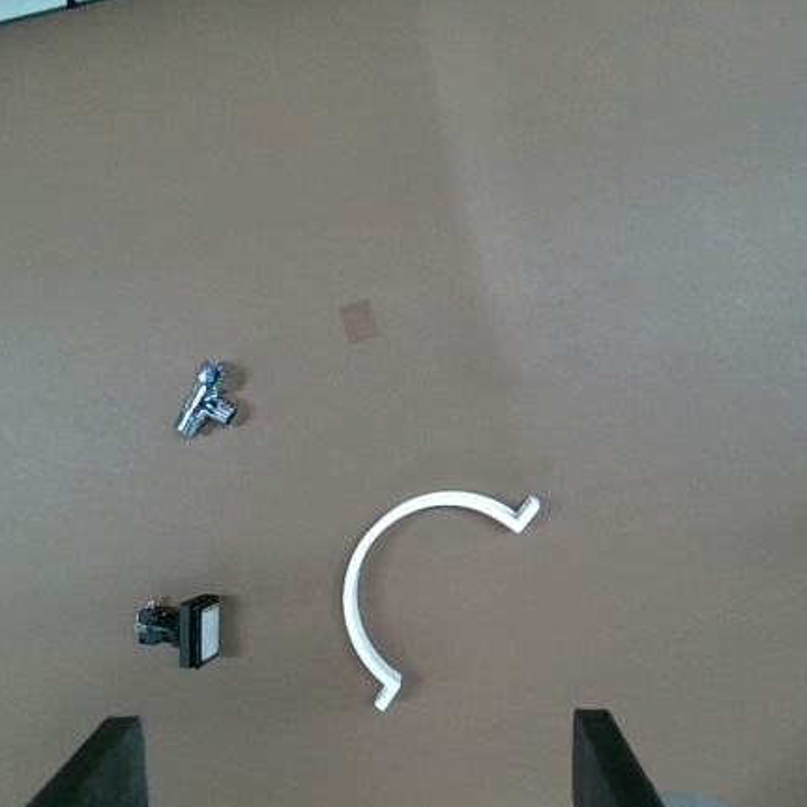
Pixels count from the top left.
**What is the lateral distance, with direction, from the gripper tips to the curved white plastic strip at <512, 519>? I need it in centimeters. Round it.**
Just about 9cm to the right.

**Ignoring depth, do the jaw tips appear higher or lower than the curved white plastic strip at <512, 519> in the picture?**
In the picture, the jaw tips appear lower than the curved white plastic strip at <512, 519>.

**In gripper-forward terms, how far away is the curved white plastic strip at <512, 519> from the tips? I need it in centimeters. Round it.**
Looks like 37cm.

